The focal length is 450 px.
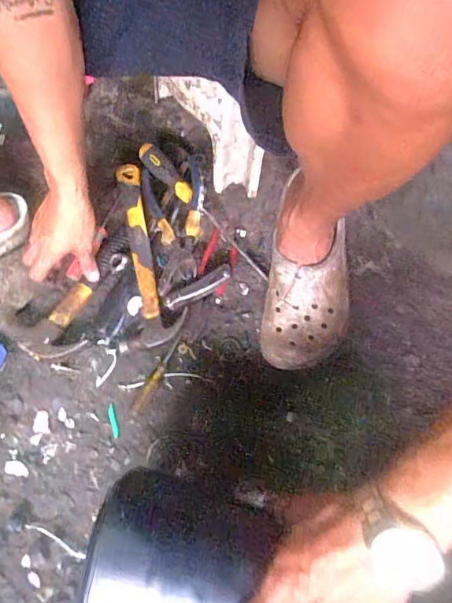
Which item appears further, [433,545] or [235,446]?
[235,446]

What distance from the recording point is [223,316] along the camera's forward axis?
630 millimetres

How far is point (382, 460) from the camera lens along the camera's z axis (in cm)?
54.5

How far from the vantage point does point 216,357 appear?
61.1cm

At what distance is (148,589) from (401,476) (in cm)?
21.3

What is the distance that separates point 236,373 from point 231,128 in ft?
1.099

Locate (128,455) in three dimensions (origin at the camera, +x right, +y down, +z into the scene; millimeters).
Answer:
(-120, 188, 555)

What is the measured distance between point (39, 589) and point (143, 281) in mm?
380

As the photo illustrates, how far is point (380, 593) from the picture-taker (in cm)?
31.8

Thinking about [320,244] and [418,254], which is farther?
[418,254]

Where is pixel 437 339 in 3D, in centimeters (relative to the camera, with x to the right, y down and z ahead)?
(27.3, 4.8, 60.9)

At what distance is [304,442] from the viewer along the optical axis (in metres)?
0.565

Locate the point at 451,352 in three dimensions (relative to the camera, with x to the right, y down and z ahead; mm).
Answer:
(285, 64, 599)

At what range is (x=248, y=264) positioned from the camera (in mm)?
675

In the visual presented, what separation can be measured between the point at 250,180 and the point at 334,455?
1.296 feet

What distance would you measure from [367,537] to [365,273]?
403 mm

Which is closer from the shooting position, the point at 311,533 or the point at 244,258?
the point at 311,533

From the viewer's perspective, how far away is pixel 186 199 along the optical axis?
2.182ft

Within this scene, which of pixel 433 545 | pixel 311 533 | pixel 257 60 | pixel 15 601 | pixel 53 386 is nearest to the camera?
pixel 433 545

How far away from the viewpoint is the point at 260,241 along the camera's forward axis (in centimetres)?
67.7

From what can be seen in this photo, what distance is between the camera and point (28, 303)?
0.635 meters

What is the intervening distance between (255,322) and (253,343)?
0.035 meters

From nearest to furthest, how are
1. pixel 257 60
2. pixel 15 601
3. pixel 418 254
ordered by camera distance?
pixel 257 60 < pixel 15 601 < pixel 418 254
